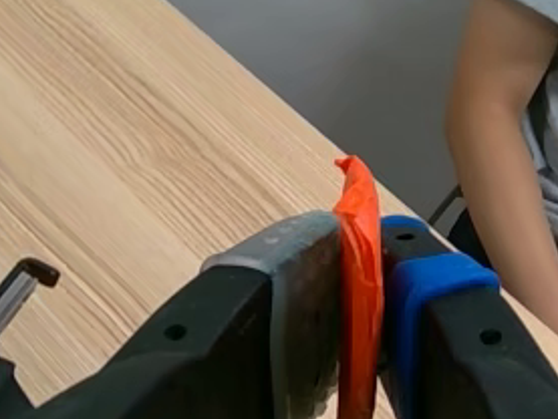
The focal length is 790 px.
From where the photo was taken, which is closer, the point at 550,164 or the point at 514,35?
the point at 514,35

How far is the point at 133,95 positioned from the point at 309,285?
521 millimetres

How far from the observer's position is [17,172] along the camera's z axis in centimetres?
54.8

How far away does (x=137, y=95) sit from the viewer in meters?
0.612

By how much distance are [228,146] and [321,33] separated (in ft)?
1.512

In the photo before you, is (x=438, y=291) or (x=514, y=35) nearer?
(x=438, y=291)

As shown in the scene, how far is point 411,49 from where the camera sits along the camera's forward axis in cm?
102.4

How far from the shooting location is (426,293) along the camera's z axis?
0.325 feet

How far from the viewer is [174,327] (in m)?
0.091

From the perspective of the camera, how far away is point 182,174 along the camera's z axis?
56.9 centimetres

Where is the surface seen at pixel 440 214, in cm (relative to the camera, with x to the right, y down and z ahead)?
(23.4, 0.7, 113.3)

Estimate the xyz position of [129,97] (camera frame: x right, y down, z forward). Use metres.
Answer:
(-0.106, -0.082, 0.610)

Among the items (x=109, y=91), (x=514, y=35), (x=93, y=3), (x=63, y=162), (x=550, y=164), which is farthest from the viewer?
(x=550, y=164)

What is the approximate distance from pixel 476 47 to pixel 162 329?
2.336 ft

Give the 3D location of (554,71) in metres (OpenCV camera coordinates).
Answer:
(0.286, -0.145, 0.793)

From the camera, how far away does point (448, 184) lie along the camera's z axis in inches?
47.48

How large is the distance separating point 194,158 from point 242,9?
456 millimetres

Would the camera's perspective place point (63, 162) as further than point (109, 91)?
No

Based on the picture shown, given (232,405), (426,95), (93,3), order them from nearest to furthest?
1. (232,405)
2. (93,3)
3. (426,95)

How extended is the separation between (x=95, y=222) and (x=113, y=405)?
0.467 m

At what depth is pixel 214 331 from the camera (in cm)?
8.9

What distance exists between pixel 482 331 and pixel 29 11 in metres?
0.624

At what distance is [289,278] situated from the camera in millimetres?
104
